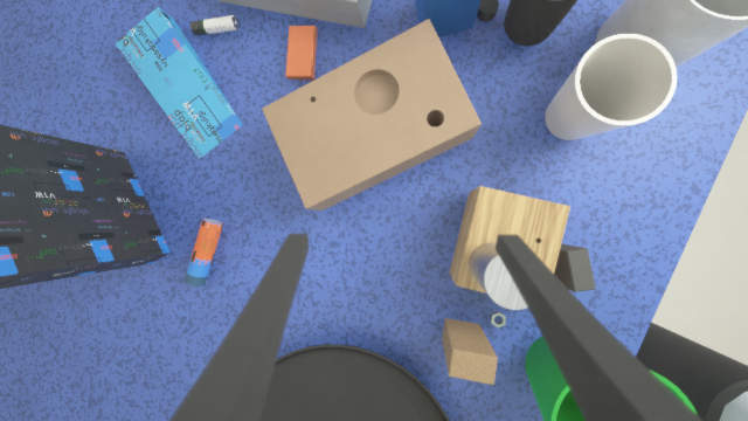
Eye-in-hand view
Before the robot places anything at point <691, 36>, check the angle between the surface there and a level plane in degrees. 89
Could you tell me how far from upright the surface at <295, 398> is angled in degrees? 90
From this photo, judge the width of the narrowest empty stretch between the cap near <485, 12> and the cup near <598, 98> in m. 0.099
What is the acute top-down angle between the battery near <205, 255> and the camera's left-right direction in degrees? 73
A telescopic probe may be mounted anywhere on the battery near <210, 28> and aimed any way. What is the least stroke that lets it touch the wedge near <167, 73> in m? 0.012
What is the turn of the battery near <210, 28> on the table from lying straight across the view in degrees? 3
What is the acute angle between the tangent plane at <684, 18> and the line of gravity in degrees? 0
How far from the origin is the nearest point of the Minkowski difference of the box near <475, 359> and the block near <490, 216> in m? 0.041
